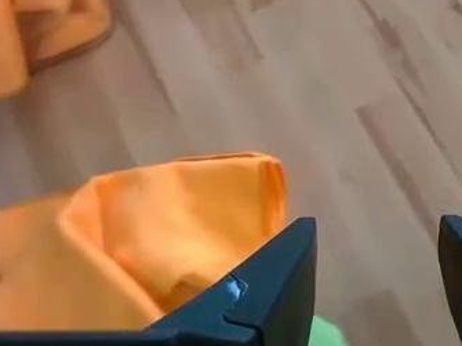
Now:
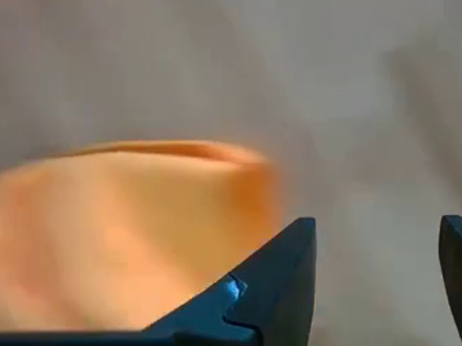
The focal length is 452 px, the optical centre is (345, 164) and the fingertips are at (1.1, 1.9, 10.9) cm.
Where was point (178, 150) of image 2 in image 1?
[223, 157]
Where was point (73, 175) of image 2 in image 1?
[148, 175]
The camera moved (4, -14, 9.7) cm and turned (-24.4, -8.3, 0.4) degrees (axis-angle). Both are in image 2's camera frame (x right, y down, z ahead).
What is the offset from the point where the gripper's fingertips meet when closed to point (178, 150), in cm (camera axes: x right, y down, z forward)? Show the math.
Same point in image 1: (223, 157)
Lens distortion: small
Without the rotation = (223, 157) rotated by (24.4, 8.3, -0.4) degrees = (282, -46)
Shift in y = -46 - 150 = -196 px
Pixels from centre = -46 - 164 = -210 px
Depth = (focal length · move down - pixels from centre · move ahead) / shift = (452 · (-14) - (-210) · 9.7) / (-196) = (-6328 - (-2037)) / (-196) = -4291 / (-196) = 21.9 cm
Right of the camera = (x - centre x) · depth / focal length = (178 - 345) · 21.9 / 452 = -8.1 cm
Down from the camera = (y - centre y) · depth / focal length = (150 - 164) · 21.9 / 452 = -0.7 cm
Offset = (right, down, depth) - fingertips = (-8.1, -0.7, 21.9) - (1.1, 1.9, 10.9) = (-9.2, -2.6, 11.0) cm
Between the fingers? no
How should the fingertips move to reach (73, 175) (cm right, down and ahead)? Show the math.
Same point in image 1: (148, 175)
Lens distortion: small
Without the rotation = (148, 175) rotated by (24.4, 8.3, -0.4) degrees = (209, -22)
Shift in y = -22 - 175 = -197 px
Pixels from centre = -22 - 164 = -186 px
Depth = (focal length · move down - pixels from centre · move ahead) / shift = (452 · (-14) - (-186) · 9.7) / (-197) = (-6328 - (-1804.2)) / (-197) = -4523.8 / (-197) = 23.0 cm
Right of the camera ≈ -14.0 cm
Down from the camera ≈ 0.6 cm
Offset = (right, down, depth) - fingertips = (-14.0, 0.6, 23.0) - (1.1, 1.9, 10.9) = (-15.1, -1.3, 12.1) cm
Between the fingers? no
